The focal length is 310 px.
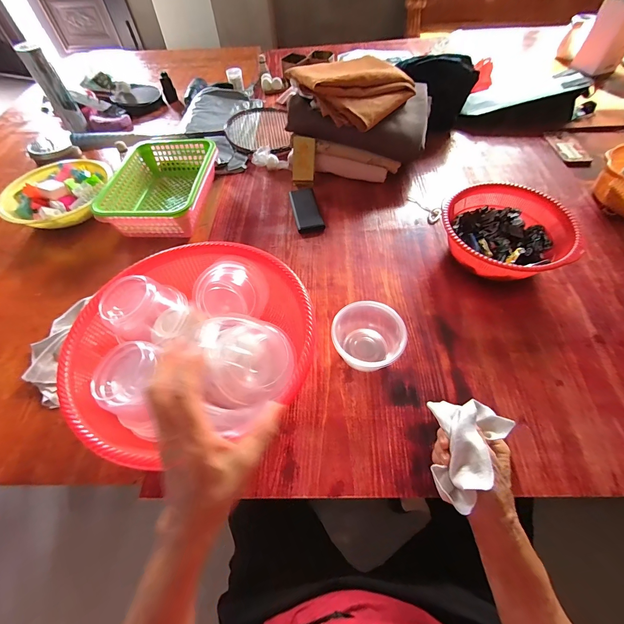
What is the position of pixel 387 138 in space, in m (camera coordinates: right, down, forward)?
(0.174, -0.402, 0.710)

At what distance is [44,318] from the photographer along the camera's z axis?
0.60 m

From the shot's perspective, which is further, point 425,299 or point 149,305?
point 425,299

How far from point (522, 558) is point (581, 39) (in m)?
1.60

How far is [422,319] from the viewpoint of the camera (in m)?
0.56

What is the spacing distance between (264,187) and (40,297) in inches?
21.85

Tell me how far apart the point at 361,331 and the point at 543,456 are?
321mm

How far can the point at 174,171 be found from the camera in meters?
0.84

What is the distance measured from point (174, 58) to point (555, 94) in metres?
1.51

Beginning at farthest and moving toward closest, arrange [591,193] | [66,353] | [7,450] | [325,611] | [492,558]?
[591,193], [7,450], [66,353], [325,611], [492,558]

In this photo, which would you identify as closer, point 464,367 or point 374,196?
point 464,367

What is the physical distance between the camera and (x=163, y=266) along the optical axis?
1.718 ft

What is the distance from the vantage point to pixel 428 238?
2.227 feet

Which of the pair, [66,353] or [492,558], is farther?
[66,353]

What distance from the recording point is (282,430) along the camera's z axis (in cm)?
47.1

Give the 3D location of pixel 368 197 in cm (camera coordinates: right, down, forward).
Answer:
(14.2, -28.8, 77.0)

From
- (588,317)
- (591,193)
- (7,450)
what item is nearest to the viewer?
(7,450)

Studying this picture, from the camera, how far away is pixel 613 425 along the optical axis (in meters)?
0.46

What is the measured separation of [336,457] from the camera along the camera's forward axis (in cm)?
44.9

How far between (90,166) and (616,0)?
161.3 centimetres

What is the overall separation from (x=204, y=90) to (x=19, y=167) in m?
0.63

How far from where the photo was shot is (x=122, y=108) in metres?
1.06

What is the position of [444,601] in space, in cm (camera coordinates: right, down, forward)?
(16.6, 36.4, 38.6)
